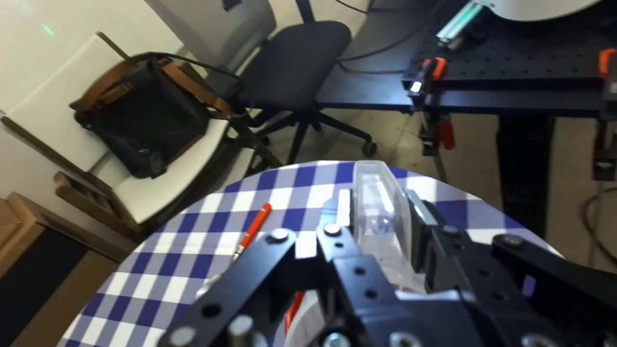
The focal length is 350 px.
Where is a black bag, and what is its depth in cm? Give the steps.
Position in the image: (146, 117)
Edges: (108, 147), (176, 82)
Size in the image = √((176 - 108)² + (147 - 82)²) = 94 px
Real size ≈ 32.5 cm
Distance from the camera = focal length · real size / size in the image = 350 · 32.5 / 94 = 121.0 cm
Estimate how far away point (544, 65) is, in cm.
45.5
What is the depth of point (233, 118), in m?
1.279
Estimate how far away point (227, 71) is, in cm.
137.9
